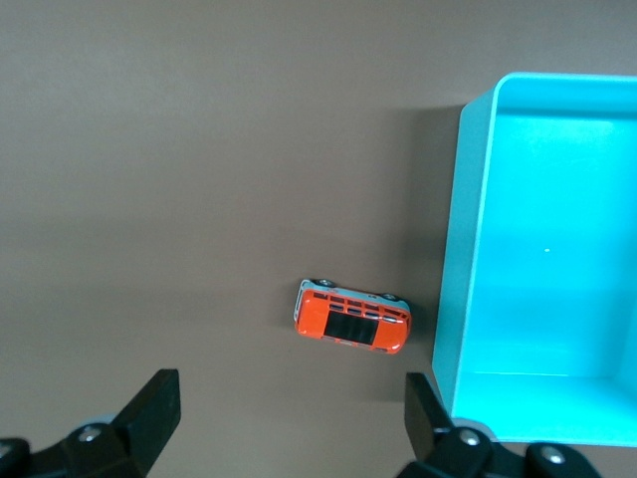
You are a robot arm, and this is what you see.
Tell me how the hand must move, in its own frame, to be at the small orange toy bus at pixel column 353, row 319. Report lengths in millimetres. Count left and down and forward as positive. (-45, 42, 211)
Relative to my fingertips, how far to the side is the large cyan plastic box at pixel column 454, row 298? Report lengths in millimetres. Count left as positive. -141
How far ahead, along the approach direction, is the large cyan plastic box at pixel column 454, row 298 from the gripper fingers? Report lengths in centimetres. 20.4
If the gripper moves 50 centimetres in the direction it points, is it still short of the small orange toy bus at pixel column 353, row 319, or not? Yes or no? No.
